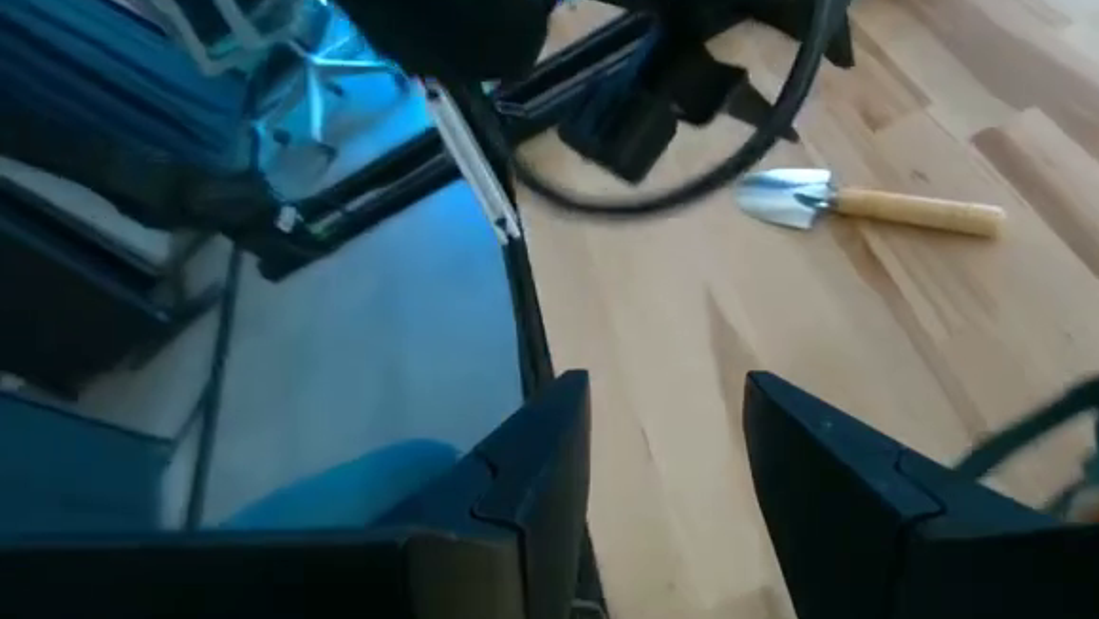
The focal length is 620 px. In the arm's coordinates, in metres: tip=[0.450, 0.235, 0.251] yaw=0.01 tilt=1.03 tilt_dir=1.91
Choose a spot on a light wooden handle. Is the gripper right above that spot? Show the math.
Light wooden handle: at (955, 217)
Going straight down, the gripper lands at: (890, 581)
Offset right in the picture ≈ 0.081 m
Offset up in the picture ≈ 0.187 m
Picture right, in the arm's axes = (cos(yaw), sin(yaw)) = (cos(0.01), sin(0.01)) = (1.000, 0.010)
Picture up, in the arm's axes = (-sin(yaw), cos(yaw)) = (-0.010, 1.000)
Move = offset right × picture right + offset up × picture up = 0.081 × (1.000, 0.010) + 0.187 × (-0.010, 1.000) = (0.079, 0.188) m
Target = tip + move = (0.450, 0.235) + (0.079, 0.188) = (0.529, 0.423) m
Distance to move = √(0.079² + 0.188²) = 0.204 m
Lined up (within 0.02 m)? 0.204 ≥ 0.02, so no
